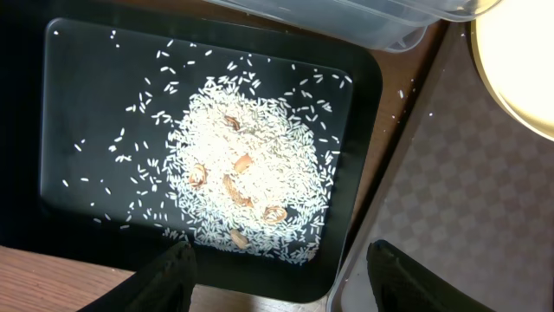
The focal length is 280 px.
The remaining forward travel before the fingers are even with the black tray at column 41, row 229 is 115 mm.
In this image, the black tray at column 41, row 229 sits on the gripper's left.
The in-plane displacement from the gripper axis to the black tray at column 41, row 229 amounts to 203 mm left and 88 mm down.
